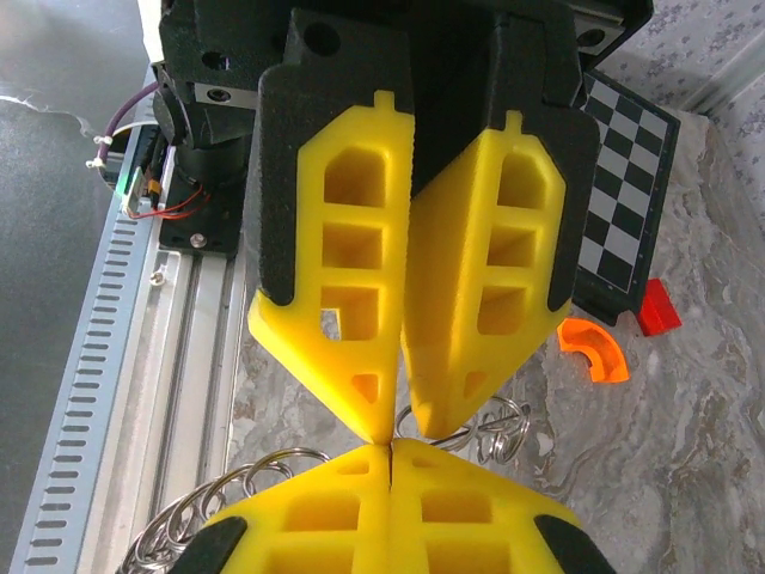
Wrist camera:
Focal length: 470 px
Question: Which sits closer to the frame's left border: the slotted metal rail at (109, 396) or the red block at (658, 309)?
Answer: the slotted metal rail

Question: Seen from the camera, does reaching the slotted metal rail at (109, 396) from its left put the hand between the red block at (658, 309) and the slotted metal rail at (109, 396)?
Answer: no

